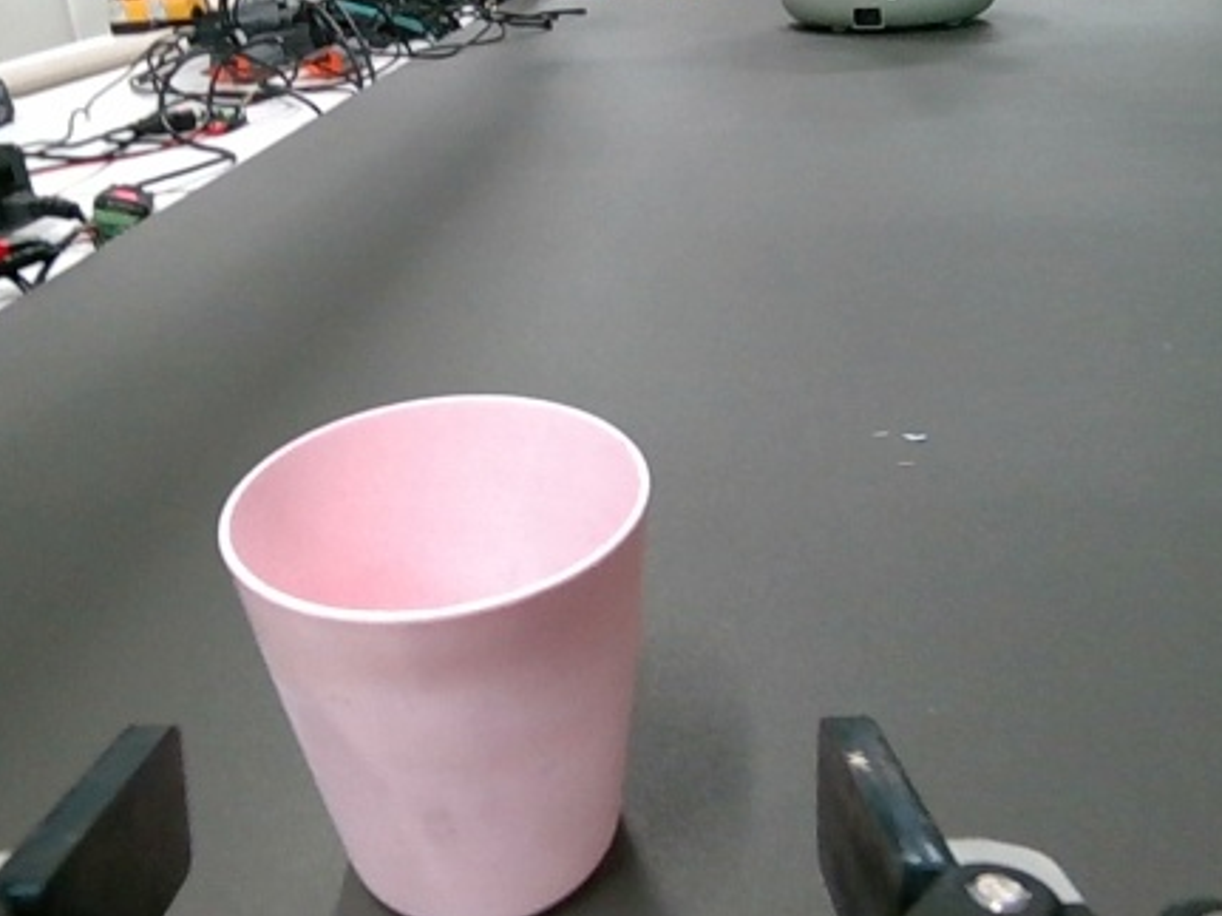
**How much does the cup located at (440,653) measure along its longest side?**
~10.1 centimetres

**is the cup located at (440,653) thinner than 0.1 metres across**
Yes

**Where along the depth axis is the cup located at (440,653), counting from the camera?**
~16.7 centimetres

